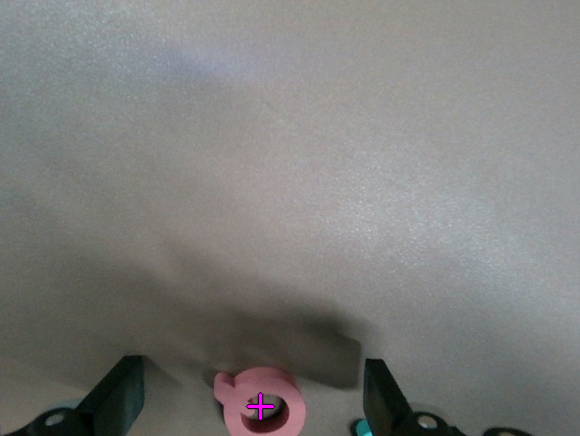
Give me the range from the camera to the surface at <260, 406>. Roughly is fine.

Approximately 15 centimetres.

